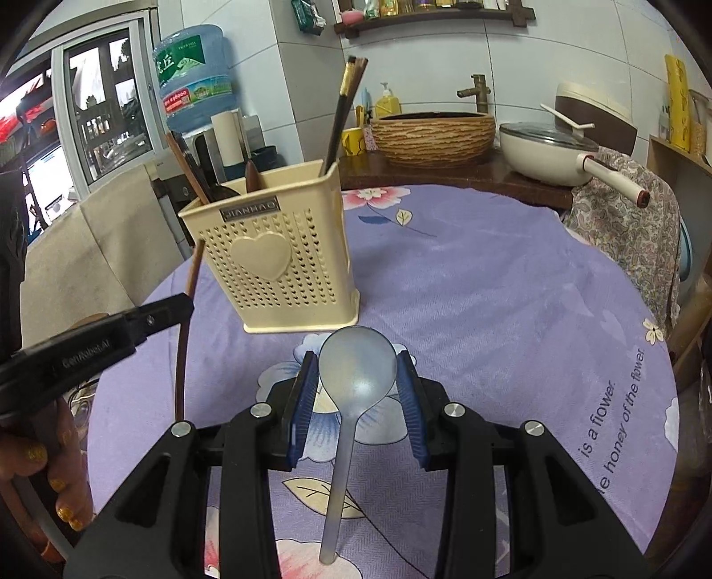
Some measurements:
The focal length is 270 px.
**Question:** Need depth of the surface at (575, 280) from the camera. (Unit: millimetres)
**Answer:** 243 mm

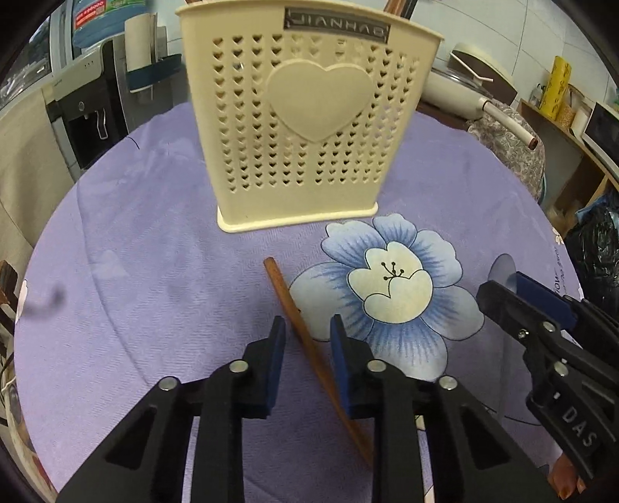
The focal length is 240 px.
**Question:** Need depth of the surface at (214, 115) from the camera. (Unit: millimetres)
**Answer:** 97 mm

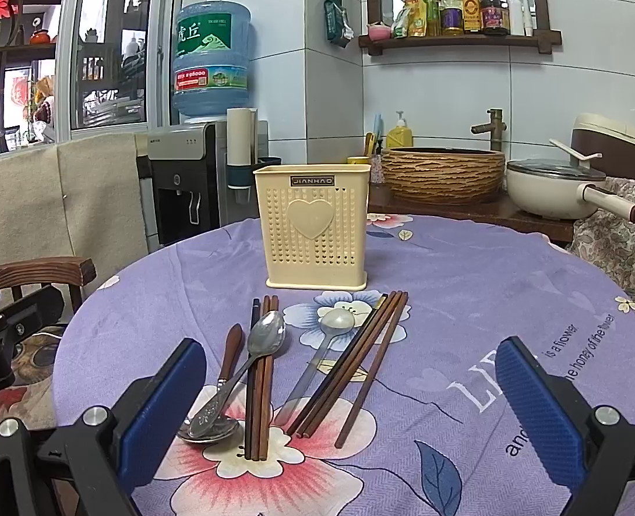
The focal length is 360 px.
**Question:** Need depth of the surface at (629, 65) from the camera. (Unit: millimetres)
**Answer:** 739 mm

